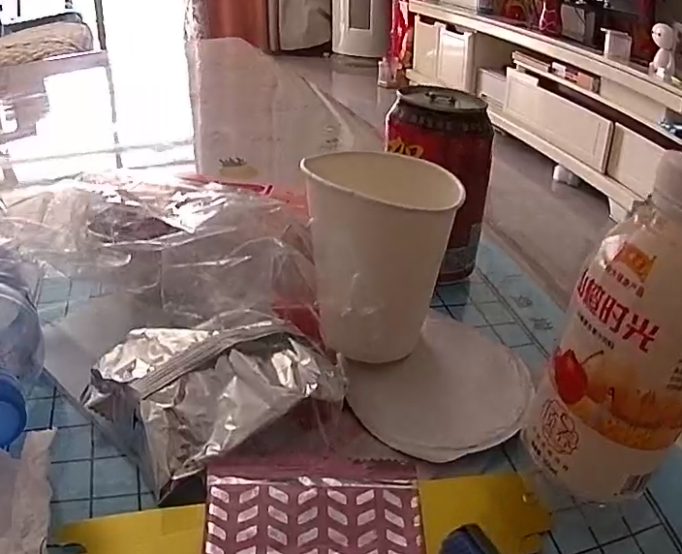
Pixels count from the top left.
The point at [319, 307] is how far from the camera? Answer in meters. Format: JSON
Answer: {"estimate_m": 0.305}
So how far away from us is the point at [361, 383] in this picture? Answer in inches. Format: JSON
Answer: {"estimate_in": 11.7}
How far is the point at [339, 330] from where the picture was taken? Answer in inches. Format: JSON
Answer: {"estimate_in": 11.8}
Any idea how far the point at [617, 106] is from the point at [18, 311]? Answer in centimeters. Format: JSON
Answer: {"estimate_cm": 175.1}
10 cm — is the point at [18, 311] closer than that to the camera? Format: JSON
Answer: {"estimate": false}
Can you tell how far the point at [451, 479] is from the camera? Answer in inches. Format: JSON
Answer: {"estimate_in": 10.0}
